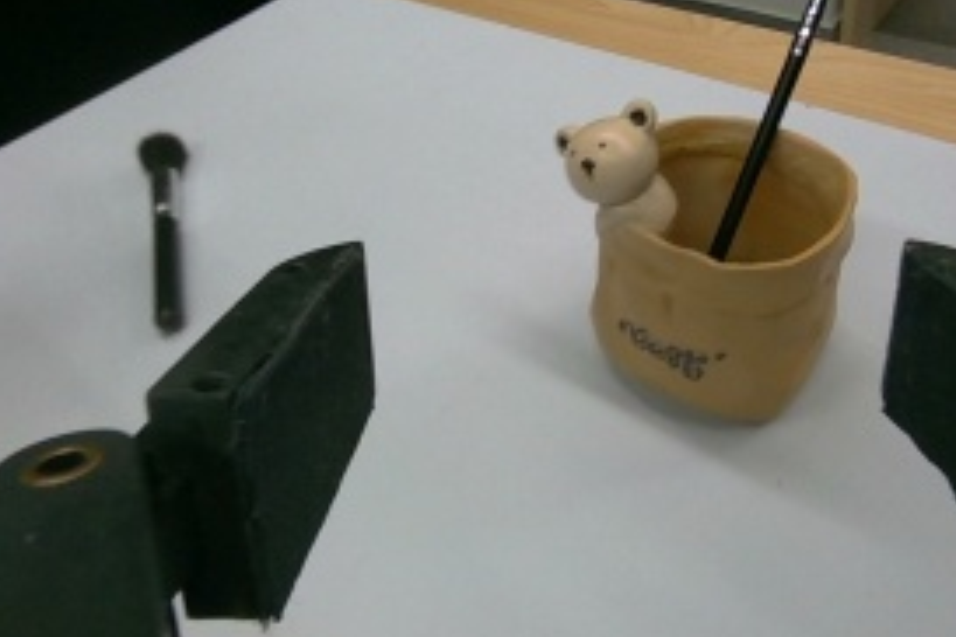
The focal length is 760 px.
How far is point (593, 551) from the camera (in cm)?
23.1
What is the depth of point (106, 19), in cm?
112.3
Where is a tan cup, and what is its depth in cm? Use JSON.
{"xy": [712, 327], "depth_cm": 22.2}
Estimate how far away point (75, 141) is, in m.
0.455
